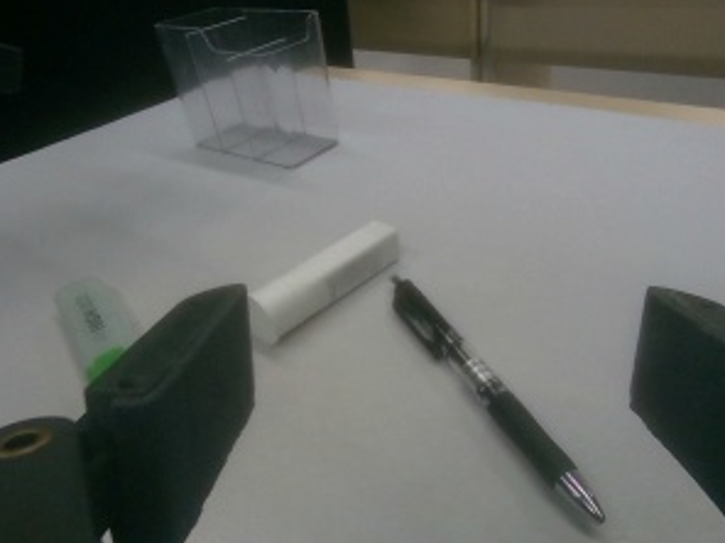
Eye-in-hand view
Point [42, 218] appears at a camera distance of 0.40 metres.
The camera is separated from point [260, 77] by 0.39 metres.
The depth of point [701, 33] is 1.40 metres.
